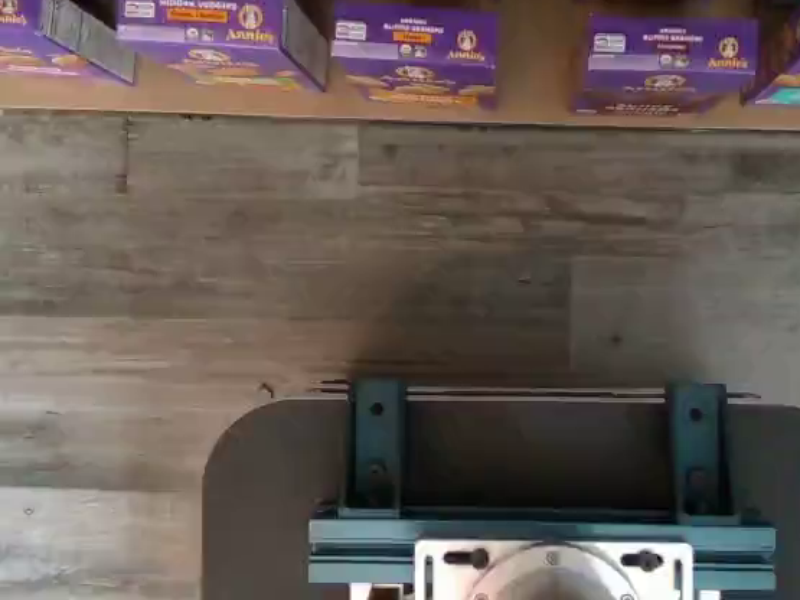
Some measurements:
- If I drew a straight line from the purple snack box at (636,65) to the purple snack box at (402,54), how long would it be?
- 195 millimetres
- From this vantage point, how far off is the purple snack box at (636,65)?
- 725 millimetres
